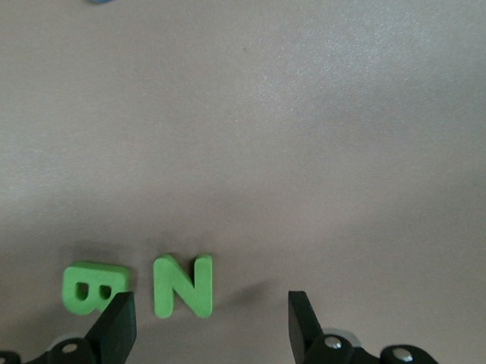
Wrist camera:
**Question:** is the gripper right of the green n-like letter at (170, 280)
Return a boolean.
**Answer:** True

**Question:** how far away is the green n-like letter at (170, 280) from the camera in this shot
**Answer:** About 17.7cm

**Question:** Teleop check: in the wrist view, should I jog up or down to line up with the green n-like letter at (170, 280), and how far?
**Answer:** 0.6cm up

